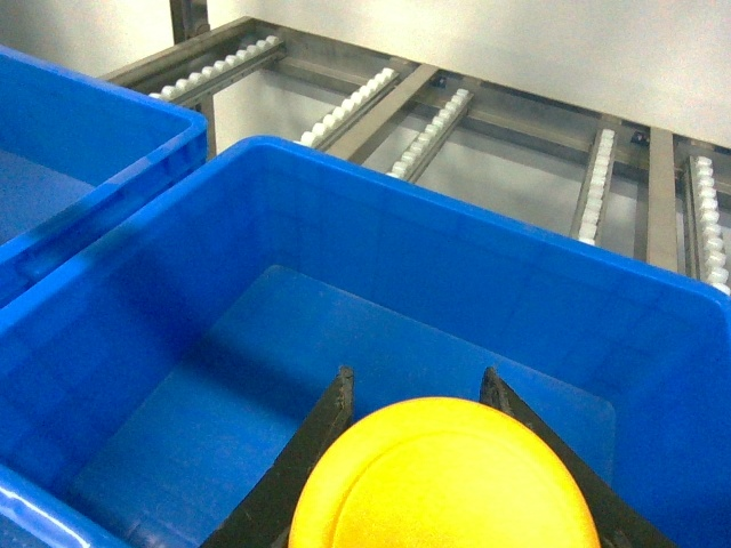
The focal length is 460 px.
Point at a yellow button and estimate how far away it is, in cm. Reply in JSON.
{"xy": [446, 485], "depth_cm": 6.0}
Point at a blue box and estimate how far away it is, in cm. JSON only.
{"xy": [457, 218], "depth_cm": 37.4}
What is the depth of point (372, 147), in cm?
73.6
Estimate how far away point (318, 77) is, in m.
1.015
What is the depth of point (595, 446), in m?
0.407
